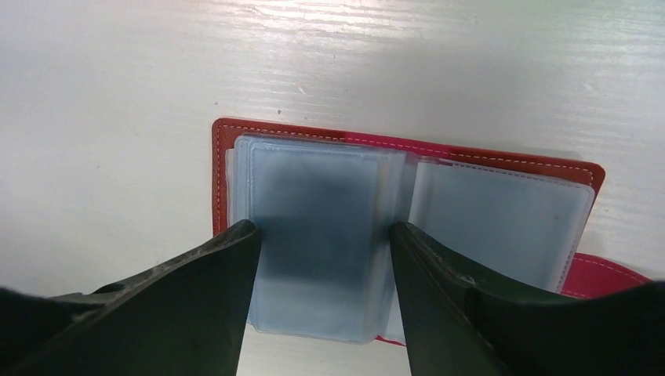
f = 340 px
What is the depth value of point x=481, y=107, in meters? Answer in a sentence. The camera is separated from point x=481, y=107 by 0.134 m.
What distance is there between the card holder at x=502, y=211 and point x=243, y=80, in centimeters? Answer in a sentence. The estimated distance from point x=243, y=80 to the card holder at x=502, y=211 is 12.2 cm.
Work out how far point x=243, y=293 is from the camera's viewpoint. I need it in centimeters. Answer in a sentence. In camera coordinates, point x=243, y=293 has a depth of 12.4 cm.
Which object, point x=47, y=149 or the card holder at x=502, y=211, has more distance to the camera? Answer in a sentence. Comparing how far point x=47, y=149 and the card holder at x=502, y=211 are from the camera, the farther is point x=47, y=149.
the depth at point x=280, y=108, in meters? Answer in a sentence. In camera coordinates, point x=280, y=108 has a depth of 0.144 m.
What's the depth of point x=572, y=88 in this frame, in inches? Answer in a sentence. Along the camera's viewing axis, point x=572, y=88 is 5.0 in out.
